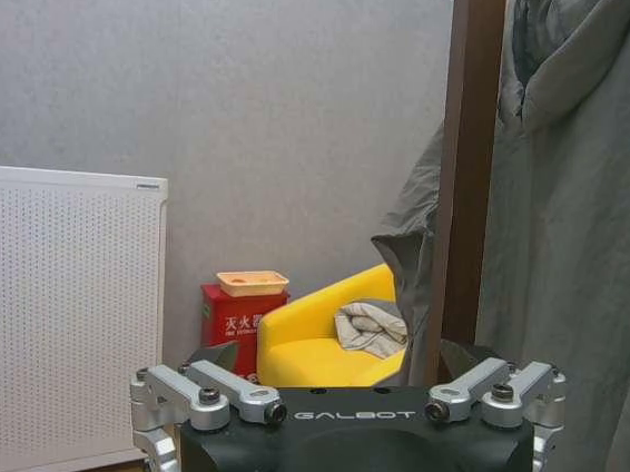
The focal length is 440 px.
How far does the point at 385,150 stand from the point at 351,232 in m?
0.463

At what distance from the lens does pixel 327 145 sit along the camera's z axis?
2145mm

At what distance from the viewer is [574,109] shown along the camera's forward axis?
0.592 m

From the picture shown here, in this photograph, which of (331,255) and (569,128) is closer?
(569,128)

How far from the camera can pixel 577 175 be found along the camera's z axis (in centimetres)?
56.2

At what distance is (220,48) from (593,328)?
5.905ft

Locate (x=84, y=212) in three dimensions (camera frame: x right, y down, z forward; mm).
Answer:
(-753, -78, 1432)

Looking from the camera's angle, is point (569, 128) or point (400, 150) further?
point (400, 150)

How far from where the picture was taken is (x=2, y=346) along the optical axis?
4.505 feet

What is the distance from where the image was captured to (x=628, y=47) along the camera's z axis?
1.635 feet

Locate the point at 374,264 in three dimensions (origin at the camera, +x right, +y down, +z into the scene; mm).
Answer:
(318, 152, 2343)

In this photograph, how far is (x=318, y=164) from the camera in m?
2.135

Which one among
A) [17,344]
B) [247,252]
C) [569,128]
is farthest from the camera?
[247,252]

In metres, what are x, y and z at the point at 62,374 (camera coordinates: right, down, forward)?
(-0.850, 0.468, 1.463)

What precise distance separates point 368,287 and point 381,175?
611mm

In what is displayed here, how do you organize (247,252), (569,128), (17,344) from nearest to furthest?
(569,128)
(17,344)
(247,252)

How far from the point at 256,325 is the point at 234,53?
117.6 cm

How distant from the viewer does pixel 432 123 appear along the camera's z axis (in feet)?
7.890

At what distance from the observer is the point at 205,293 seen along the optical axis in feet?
6.244

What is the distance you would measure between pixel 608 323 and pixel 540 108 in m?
0.293

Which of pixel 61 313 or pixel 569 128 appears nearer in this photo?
pixel 569 128

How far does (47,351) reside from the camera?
4.701 feet

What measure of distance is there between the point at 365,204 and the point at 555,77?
1728mm
